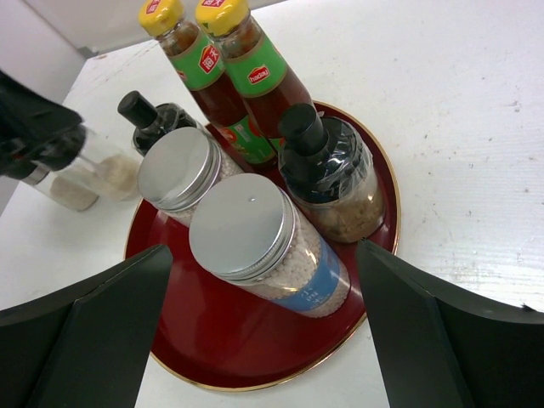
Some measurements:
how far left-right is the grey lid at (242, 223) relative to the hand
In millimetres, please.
left: 11mm
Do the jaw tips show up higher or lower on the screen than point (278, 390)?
higher
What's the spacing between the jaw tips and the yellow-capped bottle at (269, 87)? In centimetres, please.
13.5cm
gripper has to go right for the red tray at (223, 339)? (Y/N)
N
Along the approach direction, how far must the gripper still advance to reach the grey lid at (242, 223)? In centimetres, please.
2.2cm
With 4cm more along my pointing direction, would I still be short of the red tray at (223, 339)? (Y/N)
N
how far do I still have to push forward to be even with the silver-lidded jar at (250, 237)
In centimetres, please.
1.3cm
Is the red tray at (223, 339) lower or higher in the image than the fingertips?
lower
